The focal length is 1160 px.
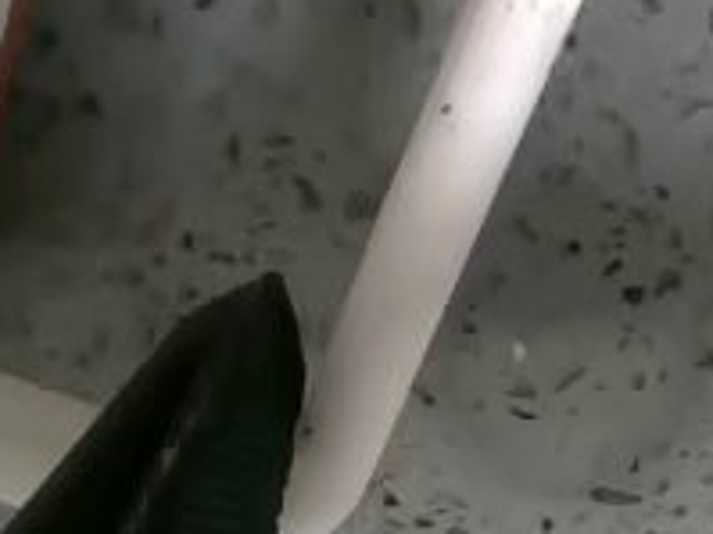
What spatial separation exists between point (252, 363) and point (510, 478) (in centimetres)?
7.0

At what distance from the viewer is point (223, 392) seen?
10.4 centimetres

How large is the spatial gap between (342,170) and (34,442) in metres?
0.050

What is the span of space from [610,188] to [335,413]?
0.050 m

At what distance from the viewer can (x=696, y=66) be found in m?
0.143

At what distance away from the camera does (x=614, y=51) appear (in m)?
0.144

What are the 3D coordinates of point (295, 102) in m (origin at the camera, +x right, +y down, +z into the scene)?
(-0.007, -0.020, 0.153)

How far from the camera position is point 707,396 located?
15.9 centimetres

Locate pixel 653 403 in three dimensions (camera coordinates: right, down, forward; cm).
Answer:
(4.2, 1.9, 16.1)

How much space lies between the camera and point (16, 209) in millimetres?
165

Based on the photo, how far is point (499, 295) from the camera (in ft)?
0.519

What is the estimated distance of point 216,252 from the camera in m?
0.162

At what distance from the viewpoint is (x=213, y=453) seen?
0.100m

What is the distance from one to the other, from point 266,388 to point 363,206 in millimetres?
49

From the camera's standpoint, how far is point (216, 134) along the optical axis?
0.157m

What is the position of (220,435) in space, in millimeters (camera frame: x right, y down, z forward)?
(-11, 14, 102)

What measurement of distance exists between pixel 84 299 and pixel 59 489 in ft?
0.247

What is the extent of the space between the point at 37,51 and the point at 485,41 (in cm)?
6.6
